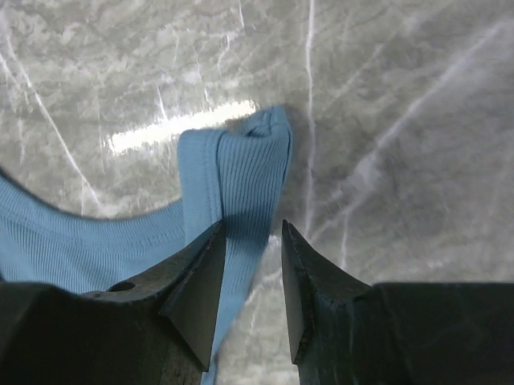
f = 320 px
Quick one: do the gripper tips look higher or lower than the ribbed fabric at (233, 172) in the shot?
lower
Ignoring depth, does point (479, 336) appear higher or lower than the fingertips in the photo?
lower
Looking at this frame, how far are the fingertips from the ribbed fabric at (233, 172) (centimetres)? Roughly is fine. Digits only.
3
